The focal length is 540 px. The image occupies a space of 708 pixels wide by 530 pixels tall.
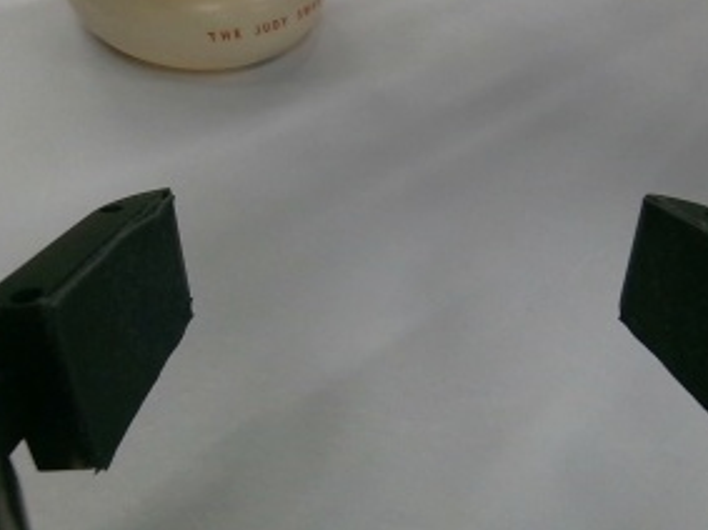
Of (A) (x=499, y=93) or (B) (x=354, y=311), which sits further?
(A) (x=499, y=93)

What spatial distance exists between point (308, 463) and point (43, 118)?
5.99 inches

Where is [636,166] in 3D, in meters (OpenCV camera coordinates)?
(0.114, -0.040, 0.215)

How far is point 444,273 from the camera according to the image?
0.568 feet

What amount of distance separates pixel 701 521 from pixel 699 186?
0.438 feet

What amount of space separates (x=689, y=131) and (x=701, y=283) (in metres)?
0.191

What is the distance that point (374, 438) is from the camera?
0.458ft

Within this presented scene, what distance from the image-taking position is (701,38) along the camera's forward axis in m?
0.279

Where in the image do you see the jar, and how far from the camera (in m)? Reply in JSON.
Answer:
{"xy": [188, 23], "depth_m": 0.195}

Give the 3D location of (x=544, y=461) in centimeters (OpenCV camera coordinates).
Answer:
(5.0, 5.2, 14.0)

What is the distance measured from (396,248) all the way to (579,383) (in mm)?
69

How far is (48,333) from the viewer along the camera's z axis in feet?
0.219

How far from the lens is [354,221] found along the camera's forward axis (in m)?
0.182

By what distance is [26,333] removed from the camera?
6.7 centimetres

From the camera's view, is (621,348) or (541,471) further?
(621,348)

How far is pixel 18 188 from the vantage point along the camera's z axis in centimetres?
17.5

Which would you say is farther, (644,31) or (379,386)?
(644,31)

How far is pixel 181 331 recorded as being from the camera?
9.8cm
